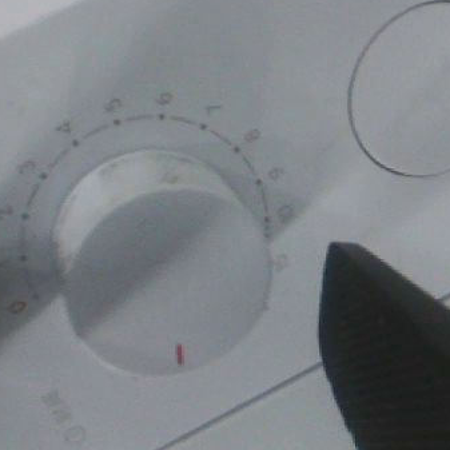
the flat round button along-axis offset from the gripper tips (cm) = 2.2
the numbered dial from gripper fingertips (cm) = 1.3
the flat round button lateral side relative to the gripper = right
